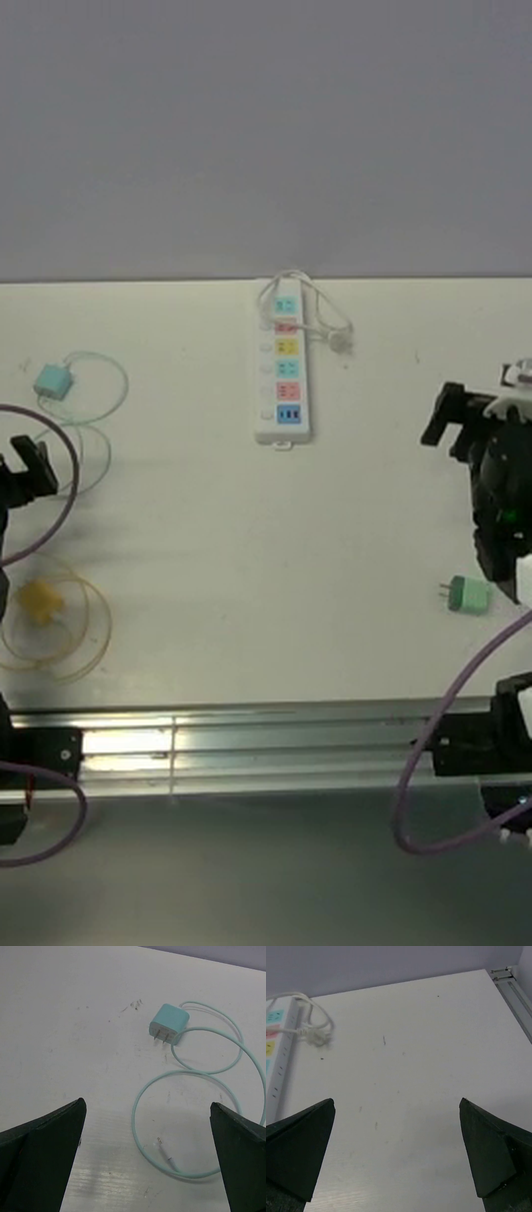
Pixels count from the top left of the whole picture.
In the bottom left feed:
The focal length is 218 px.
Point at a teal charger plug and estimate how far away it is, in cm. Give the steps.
Pixel: (168, 1024)
Endpoints: (158, 1039), (179, 1008)
Span in the image = sqrt((179 - 158)^2 + (1039 - 1008)^2) = 37 px
Actual span ≈ 5.1 cm
Distance = focal length * actual span / span in the image = 218 * 5.1 / 37 = 30.0 cm
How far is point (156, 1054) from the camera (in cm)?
28.3
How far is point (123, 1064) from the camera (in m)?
0.27
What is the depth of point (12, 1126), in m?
0.21
